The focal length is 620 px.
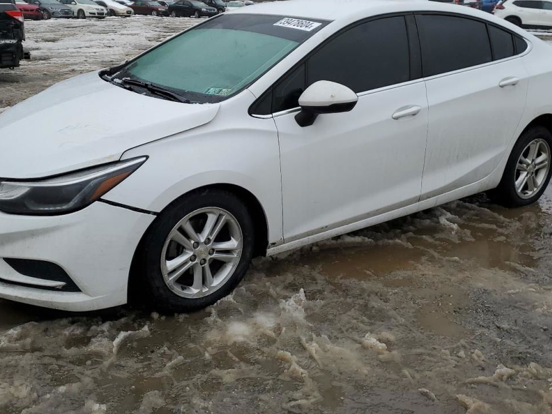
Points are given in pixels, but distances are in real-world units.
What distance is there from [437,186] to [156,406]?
246cm

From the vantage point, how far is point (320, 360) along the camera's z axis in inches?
118

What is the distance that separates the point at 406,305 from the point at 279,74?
4.86ft

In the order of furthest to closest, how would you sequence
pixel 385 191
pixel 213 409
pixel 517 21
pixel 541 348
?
pixel 517 21 → pixel 385 191 → pixel 541 348 → pixel 213 409

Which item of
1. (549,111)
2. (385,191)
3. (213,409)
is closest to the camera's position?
(213,409)

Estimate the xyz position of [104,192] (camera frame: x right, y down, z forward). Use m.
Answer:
(-0.79, -0.07, 2.83)

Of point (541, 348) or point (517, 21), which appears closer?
point (541, 348)

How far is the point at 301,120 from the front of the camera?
3417 millimetres

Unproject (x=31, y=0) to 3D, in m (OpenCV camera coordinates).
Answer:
(-14.32, -12.12, 35.24)

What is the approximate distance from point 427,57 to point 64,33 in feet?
65.7

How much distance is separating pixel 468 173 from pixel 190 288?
2.24 m

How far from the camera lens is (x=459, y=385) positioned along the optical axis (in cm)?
288

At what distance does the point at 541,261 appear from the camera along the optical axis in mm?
4223

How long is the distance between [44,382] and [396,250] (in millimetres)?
2431

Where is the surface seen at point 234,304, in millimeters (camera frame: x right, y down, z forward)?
(-229, 533, 3422)

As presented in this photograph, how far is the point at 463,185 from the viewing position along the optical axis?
443 centimetres

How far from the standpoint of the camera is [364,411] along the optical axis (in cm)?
268

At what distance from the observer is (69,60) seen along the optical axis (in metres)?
14.0

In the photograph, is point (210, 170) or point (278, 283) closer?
point (210, 170)

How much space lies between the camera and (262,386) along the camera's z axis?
9.18 ft

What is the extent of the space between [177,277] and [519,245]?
2.57 m

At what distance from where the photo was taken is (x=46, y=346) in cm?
297
